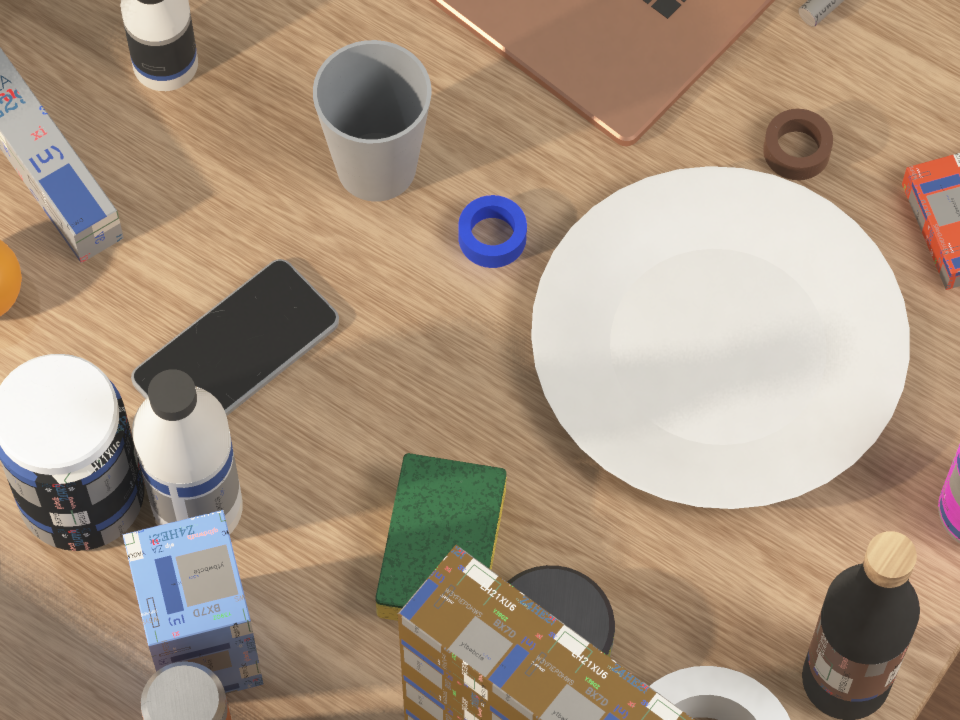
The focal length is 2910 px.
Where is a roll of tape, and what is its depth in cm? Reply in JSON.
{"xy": [803, 125], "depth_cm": 212.4}
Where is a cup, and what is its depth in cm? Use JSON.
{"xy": [373, 108], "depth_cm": 210.3}
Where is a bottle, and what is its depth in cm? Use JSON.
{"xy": [186, 452], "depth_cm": 186.3}
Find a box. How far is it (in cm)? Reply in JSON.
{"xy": [194, 598], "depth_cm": 184.4}
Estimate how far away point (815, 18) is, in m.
2.157
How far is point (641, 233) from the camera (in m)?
2.086
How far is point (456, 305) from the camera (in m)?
2.074
